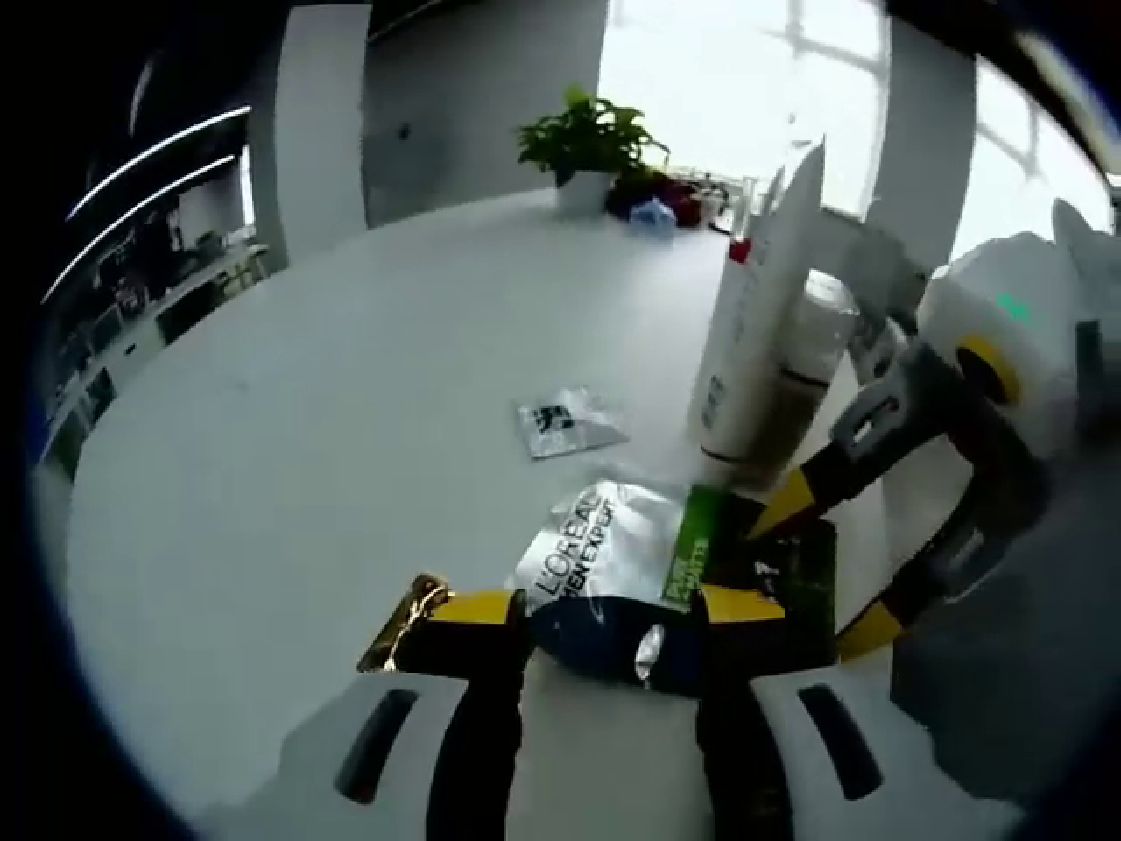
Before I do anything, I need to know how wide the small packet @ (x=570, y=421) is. I'd say 6.1 centimeters.
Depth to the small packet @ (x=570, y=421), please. It's 24.6 centimeters away.
